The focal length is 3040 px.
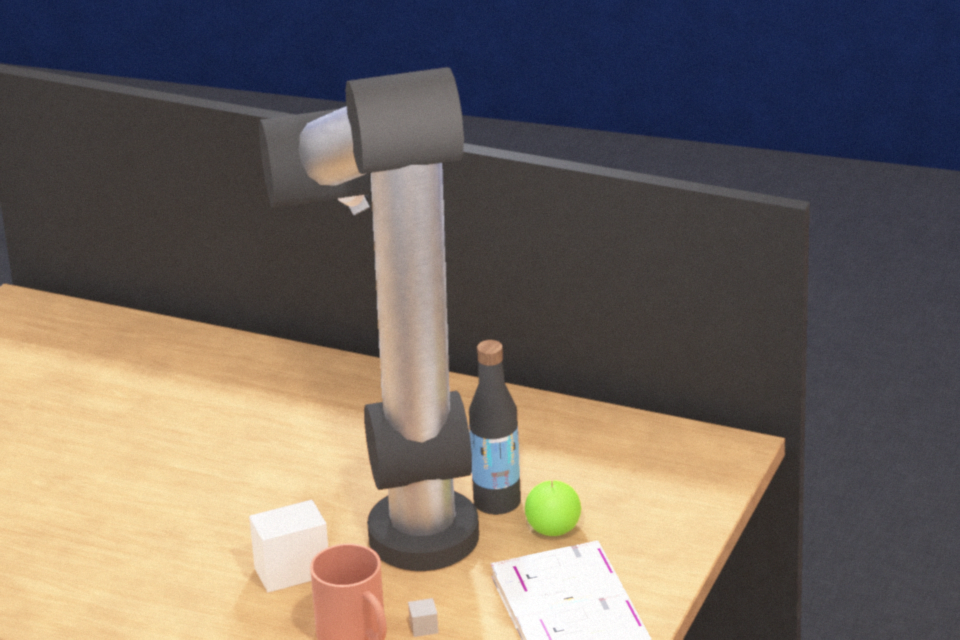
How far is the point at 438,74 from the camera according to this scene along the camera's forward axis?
333.8cm

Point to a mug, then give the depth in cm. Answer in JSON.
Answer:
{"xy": [348, 593], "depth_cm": 351.6}

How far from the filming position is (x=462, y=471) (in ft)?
11.943

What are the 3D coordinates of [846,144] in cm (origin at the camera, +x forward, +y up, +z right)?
(606.6, 35.1, 73.2)

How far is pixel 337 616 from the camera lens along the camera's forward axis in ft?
11.600

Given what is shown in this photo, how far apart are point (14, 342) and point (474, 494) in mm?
753

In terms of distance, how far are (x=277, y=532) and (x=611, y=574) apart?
40.3cm

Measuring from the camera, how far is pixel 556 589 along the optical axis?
3615 millimetres

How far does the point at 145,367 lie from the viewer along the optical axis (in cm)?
408.8

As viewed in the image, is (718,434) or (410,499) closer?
(410,499)

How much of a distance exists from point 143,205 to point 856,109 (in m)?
2.234

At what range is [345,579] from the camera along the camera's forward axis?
11.825 ft

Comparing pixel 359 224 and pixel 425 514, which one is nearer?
pixel 425 514

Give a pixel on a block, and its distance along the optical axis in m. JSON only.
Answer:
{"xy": [287, 544], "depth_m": 3.639}

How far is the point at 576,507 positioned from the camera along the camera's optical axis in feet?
12.174

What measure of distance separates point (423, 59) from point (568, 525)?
2.671 meters

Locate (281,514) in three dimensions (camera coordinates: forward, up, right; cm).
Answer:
(366.2, -23.4, -23.9)

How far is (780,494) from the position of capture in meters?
3.988

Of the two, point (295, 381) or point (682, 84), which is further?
point (682, 84)
